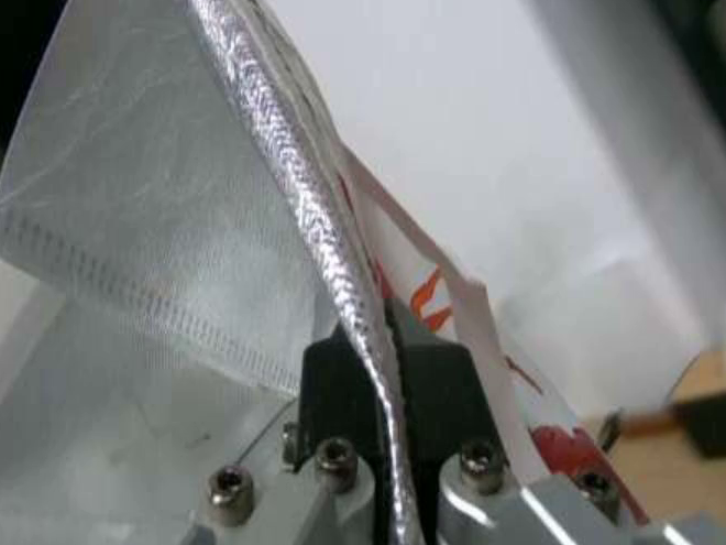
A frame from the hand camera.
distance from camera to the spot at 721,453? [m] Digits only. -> 0.738
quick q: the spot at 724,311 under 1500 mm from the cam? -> yes
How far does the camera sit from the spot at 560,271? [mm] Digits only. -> 946
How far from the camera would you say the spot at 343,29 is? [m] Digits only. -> 1.083
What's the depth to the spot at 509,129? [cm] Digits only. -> 90.5
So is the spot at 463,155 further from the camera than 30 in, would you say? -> yes
